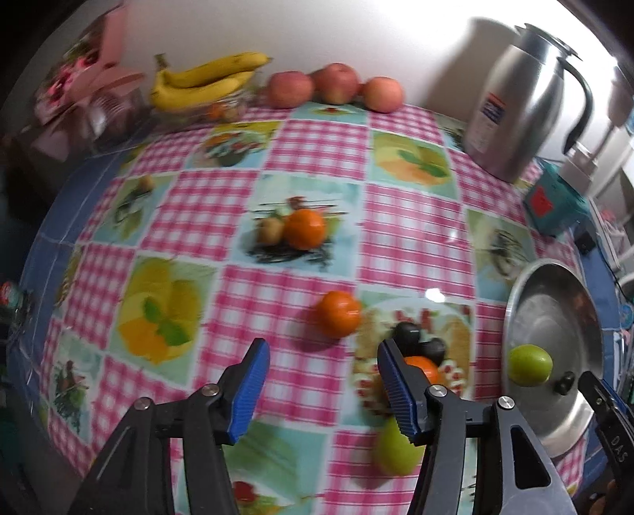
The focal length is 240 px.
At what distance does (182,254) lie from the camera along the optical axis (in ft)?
0.724

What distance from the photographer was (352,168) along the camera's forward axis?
26.5 centimetres

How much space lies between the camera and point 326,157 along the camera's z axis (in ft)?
0.892

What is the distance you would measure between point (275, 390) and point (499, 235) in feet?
0.974

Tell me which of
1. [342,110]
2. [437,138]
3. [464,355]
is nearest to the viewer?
[464,355]

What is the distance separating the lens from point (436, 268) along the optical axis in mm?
218

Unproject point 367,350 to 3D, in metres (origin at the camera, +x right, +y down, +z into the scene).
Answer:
(0.038, 0.058, 0.189)

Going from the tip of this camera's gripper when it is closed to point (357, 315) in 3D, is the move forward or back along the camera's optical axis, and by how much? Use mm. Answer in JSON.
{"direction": "forward", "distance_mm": 46}

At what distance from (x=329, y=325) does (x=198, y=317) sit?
118 mm

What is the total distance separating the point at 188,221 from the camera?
9.33 inches

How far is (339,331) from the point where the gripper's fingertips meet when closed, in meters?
0.044

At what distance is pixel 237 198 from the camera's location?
0.813ft

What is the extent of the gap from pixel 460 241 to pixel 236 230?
23.6cm

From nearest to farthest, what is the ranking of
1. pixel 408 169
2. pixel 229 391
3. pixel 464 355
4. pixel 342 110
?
pixel 229 391
pixel 464 355
pixel 408 169
pixel 342 110

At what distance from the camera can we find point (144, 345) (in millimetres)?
183

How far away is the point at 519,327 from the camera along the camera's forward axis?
0.192 metres

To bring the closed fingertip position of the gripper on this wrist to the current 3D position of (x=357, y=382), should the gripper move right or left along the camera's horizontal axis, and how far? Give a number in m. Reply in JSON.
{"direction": "right", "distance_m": 0.029}

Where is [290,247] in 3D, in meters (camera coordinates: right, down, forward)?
(-0.029, -0.029, 0.224)

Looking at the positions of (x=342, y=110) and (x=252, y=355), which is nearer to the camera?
(x=252, y=355)

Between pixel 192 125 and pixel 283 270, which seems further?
pixel 192 125

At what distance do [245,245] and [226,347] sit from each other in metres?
0.098

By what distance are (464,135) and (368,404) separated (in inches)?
15.73

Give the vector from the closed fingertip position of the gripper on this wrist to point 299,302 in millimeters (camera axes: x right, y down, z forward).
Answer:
(-18, -15, 74)

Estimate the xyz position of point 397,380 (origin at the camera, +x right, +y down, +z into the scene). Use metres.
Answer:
(0.030, 0.040, 0.087)

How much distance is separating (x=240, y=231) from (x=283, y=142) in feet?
0.476

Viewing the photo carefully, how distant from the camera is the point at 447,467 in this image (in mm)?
42

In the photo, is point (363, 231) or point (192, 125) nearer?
point (363, 231)
